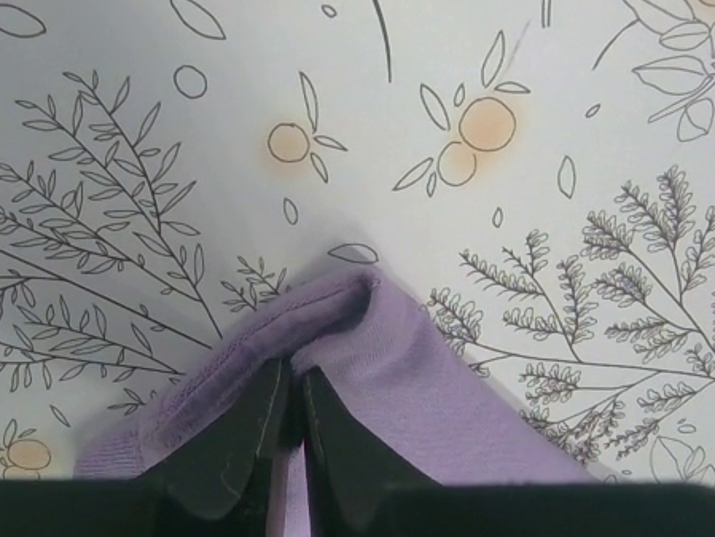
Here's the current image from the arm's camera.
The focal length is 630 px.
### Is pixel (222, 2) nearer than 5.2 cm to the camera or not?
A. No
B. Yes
A

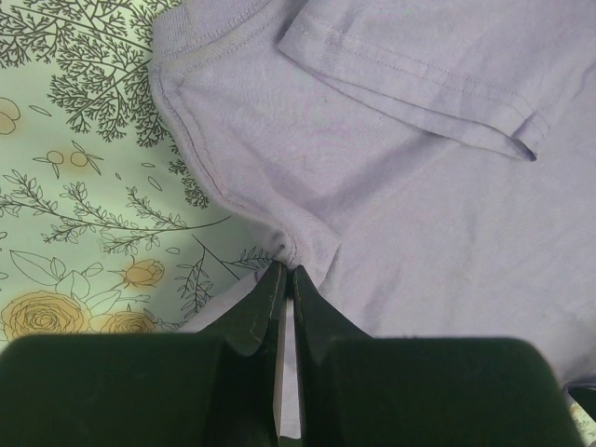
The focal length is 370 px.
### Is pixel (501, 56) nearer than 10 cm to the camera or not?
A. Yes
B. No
B

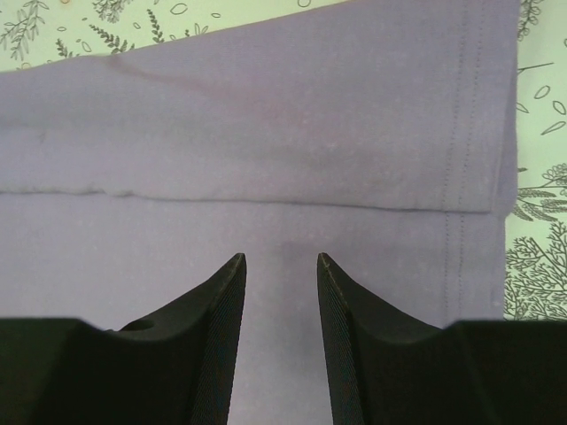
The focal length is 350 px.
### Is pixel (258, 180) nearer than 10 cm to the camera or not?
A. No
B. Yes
A

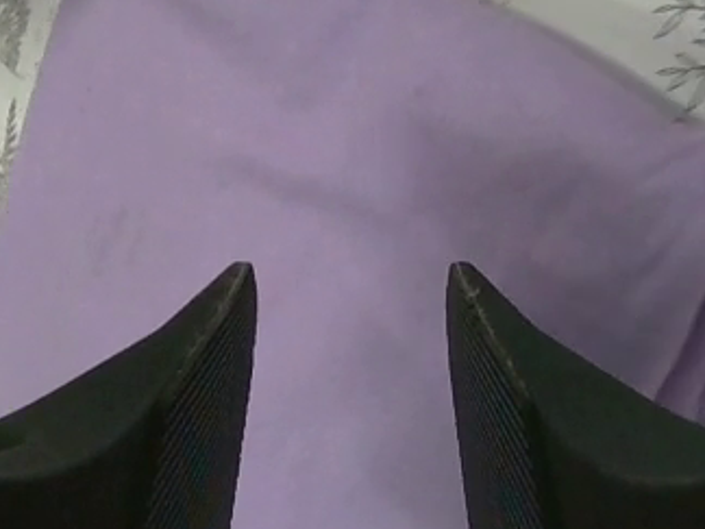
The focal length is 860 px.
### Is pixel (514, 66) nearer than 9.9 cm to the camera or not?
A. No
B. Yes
A

